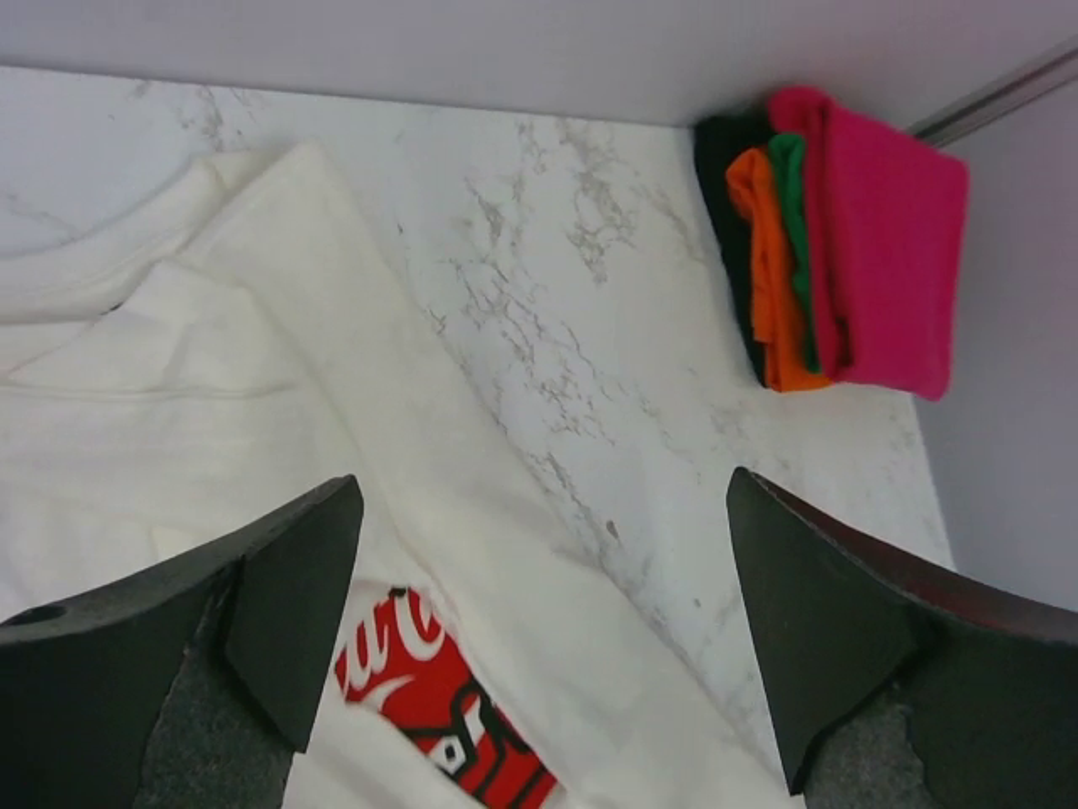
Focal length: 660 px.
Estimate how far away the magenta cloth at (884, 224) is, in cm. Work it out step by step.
Physical size ≈ 23.9 cm
Opposite edges: (862, 117), (920, 394)
Size in pixels = √((920 − 862)² + (394 − 117)²) = 283 px
Distance from the camera = focal length × physical size ÷ size in pixels = 660 × 23.9 ÷ 283 = 55.7 cm
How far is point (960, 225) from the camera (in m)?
0.61
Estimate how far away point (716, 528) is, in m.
0.52
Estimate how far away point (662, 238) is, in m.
0.55
